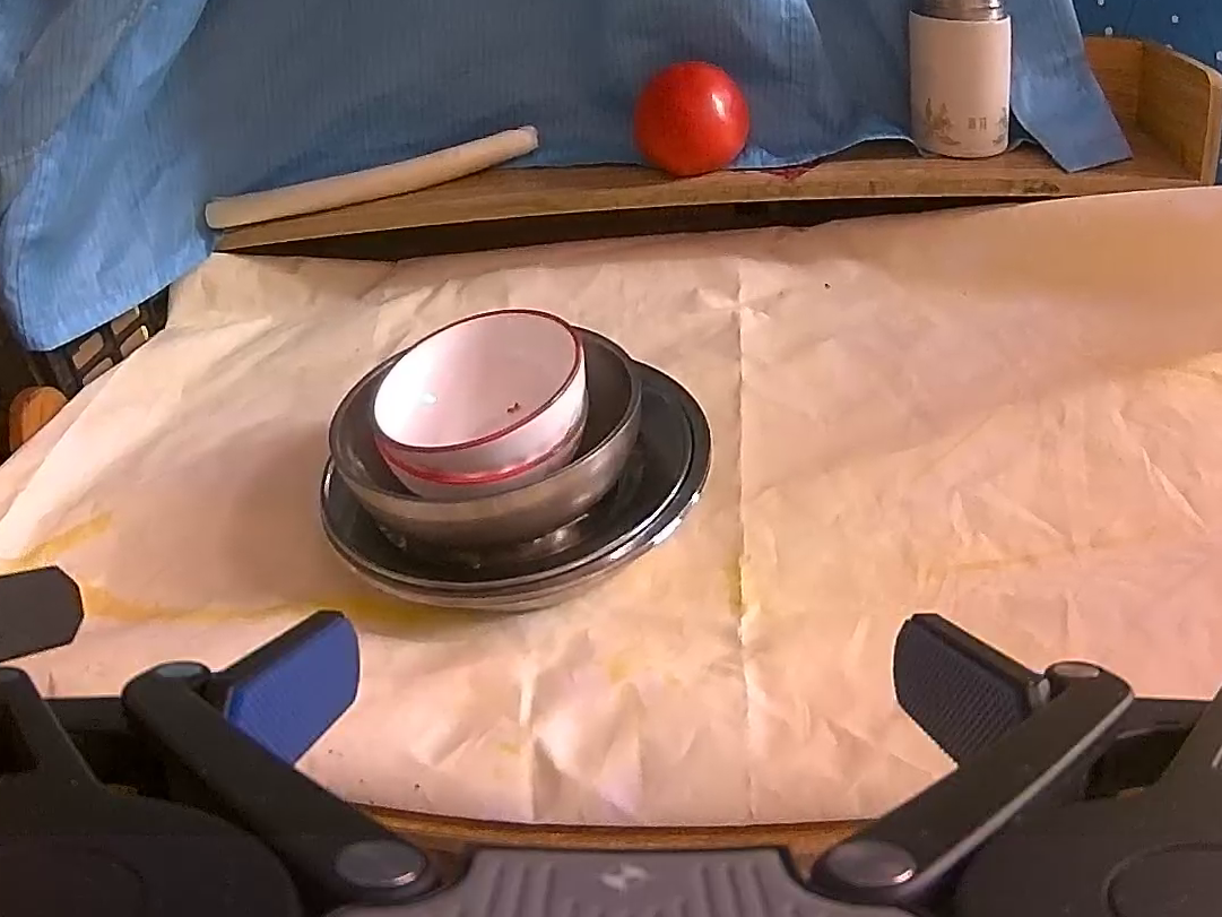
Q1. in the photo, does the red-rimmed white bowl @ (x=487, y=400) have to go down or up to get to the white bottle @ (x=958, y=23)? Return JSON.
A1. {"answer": "up"}

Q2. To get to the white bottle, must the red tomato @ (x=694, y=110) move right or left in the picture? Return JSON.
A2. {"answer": "right"}

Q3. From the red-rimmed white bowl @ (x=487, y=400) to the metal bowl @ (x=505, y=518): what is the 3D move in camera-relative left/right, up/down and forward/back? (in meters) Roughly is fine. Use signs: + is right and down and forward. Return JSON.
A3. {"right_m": 0.01, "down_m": 0.04, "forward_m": -0.03}

